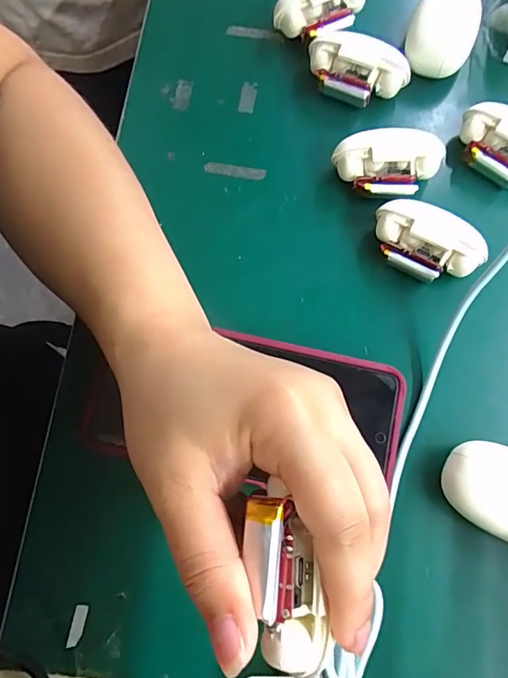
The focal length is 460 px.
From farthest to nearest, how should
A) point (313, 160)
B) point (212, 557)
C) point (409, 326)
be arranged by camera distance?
point (313, 160)
point (409, 326)
point (212, 557)

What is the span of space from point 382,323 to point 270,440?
163 mm

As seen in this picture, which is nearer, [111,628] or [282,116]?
[111,628]

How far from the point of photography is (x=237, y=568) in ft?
0.453

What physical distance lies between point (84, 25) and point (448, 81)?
1.248 feet

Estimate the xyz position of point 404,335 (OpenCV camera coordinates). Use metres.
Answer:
(0.091, -0.002, 0.280)

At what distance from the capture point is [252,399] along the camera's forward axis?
147 millimetres

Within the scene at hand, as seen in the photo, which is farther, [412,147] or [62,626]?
[412,147]

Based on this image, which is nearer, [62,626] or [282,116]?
[62,626]

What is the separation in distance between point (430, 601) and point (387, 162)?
24.7 cm

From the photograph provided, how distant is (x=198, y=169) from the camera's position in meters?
0.308

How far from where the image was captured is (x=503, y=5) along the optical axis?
0.310 meters

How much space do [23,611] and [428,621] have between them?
20.9cm

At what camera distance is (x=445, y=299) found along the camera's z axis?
27.8 centimetres

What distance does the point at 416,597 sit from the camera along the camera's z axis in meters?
0.237

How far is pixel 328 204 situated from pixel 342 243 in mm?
28

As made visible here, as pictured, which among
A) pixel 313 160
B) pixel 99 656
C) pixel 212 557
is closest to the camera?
pixel 212 557

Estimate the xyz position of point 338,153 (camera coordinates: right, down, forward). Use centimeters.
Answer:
(5.2, -11.3, 28.8)

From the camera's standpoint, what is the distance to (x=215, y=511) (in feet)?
0.481

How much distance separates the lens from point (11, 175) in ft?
0.760

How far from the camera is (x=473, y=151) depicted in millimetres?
291

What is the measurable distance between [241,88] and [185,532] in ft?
0.957

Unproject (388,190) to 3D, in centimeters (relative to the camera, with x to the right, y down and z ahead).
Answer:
(8.3, -9.1, 28.9)
